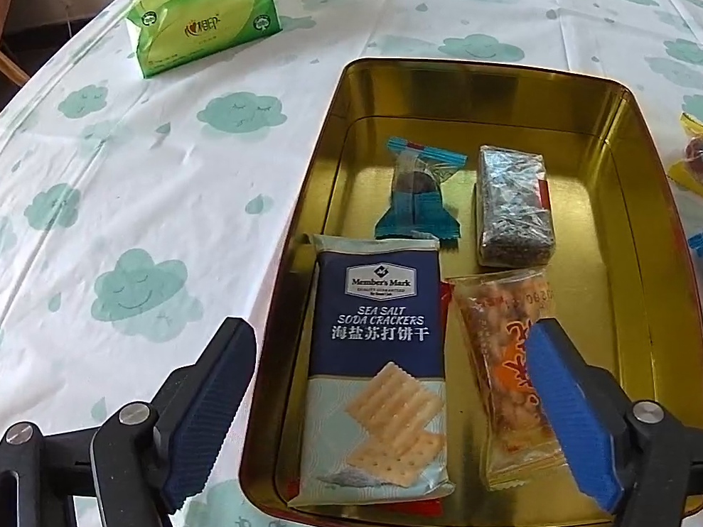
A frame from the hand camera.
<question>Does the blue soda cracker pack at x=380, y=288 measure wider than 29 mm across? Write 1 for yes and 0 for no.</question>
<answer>1</answer>
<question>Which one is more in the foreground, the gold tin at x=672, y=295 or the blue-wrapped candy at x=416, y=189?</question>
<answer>gold tin</answer>
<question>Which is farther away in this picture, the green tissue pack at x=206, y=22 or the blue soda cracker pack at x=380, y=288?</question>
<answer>green tissue pack</answer>
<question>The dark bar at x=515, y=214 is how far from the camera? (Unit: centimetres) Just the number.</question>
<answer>20.6</answer>
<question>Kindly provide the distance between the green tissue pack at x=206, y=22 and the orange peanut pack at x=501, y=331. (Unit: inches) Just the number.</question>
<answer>12.8</answer>
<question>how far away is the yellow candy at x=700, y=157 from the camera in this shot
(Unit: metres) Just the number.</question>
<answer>0.240</answer>
